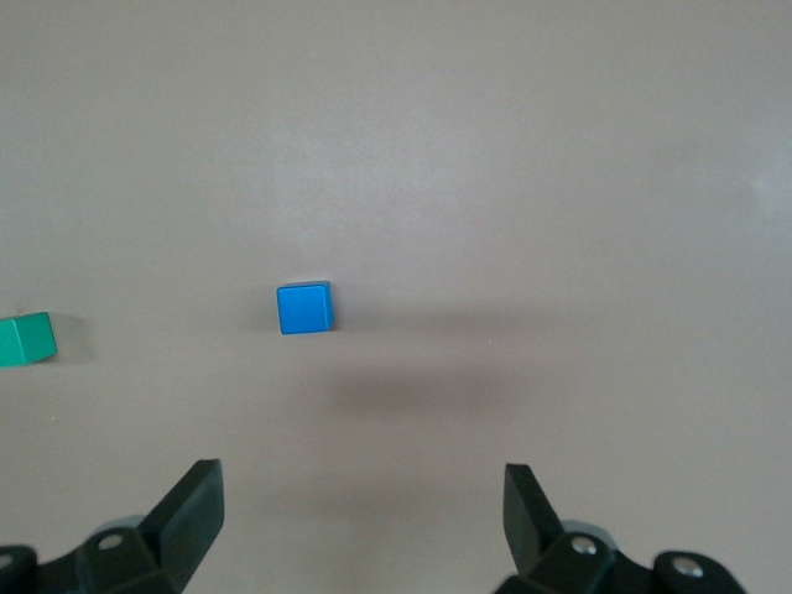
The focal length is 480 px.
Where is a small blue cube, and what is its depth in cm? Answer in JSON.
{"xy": [303, 302], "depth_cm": 49.7}
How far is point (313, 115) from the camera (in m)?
0.517
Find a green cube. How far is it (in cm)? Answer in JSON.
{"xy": [26, 334], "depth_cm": 50.3}
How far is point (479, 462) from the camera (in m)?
0.576
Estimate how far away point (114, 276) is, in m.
0.535
